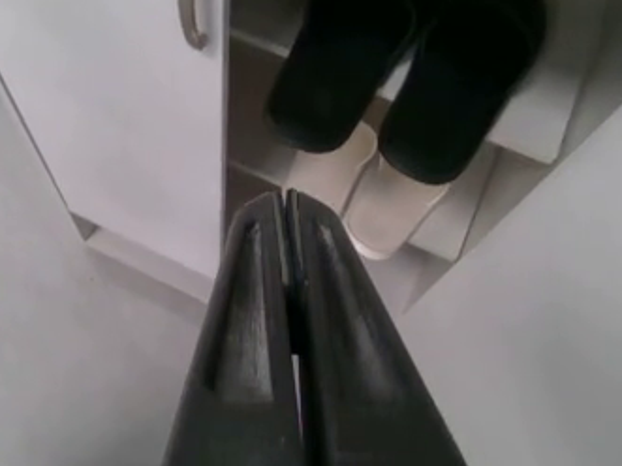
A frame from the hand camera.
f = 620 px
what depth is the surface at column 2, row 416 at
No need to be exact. 1.04 metres.
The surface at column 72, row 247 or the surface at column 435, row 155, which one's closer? The surface at column 435, row 155.
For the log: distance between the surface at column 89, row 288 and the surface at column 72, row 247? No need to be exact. 0.10 metres.
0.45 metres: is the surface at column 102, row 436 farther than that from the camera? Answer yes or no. Yes.
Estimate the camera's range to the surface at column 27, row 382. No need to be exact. 1.07 metres.
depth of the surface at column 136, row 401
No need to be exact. 1.07 metres.
